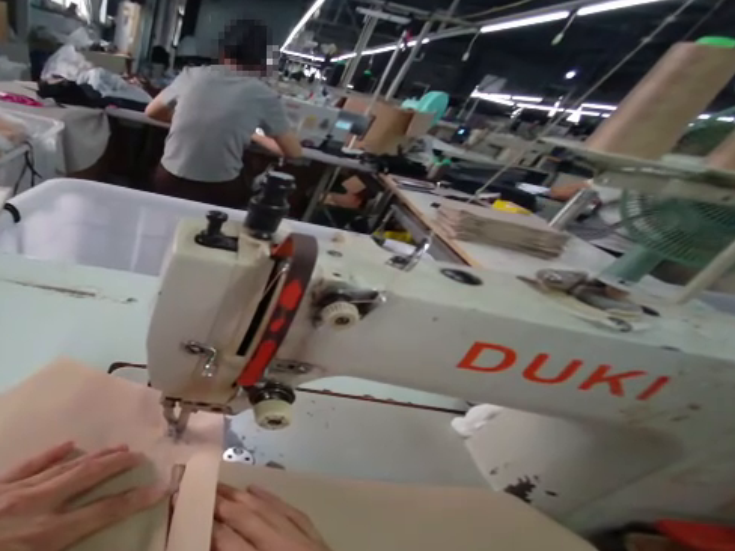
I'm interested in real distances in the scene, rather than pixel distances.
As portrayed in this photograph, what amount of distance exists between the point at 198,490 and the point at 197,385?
9.9 cm

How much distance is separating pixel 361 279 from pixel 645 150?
1.215 ft

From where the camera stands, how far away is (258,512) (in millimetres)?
251

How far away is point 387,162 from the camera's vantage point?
7.366 ft

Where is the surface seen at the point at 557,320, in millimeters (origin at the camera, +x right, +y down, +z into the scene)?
(84, 30, 259)

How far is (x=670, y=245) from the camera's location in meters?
0.999

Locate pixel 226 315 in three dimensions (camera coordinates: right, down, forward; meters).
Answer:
(-0.065, 0.024, 0.210)

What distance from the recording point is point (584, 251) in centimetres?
197.4

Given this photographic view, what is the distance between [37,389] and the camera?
292 mm

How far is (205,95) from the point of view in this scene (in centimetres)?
157.1

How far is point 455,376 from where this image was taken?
0.841 ft

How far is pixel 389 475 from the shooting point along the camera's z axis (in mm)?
370

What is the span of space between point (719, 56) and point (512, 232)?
40.02 inches

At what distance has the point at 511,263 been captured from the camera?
1306 millimetres

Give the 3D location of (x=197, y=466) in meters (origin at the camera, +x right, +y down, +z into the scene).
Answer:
(-0.109, 0.171, 0.280)
